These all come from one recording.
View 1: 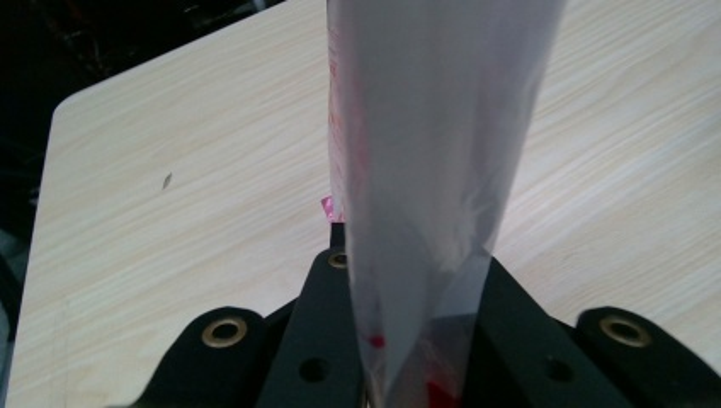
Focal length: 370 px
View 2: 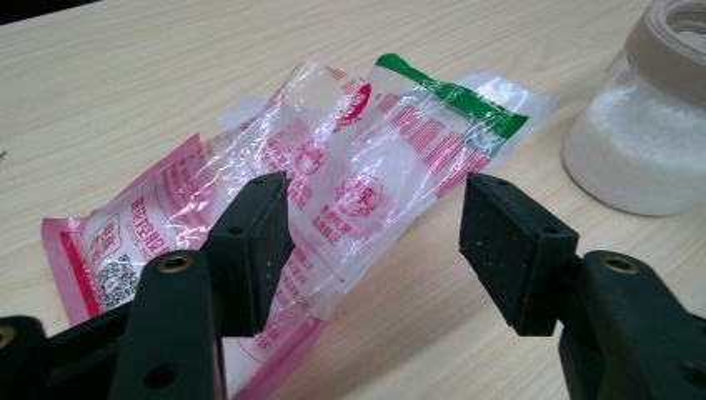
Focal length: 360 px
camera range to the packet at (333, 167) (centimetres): 16.2
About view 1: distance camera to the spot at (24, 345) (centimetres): 22.6
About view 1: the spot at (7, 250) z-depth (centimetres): 106.6
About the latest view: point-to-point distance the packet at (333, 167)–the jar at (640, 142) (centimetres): 15.9
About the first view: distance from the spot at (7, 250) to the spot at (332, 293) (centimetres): 143.1
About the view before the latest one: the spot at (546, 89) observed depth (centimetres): 26.4
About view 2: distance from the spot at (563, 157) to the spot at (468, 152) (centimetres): 12.7
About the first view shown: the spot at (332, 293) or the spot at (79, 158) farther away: spot at (79, 158)
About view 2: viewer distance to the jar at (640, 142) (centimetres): 18.5
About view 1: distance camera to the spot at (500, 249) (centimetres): 20.0
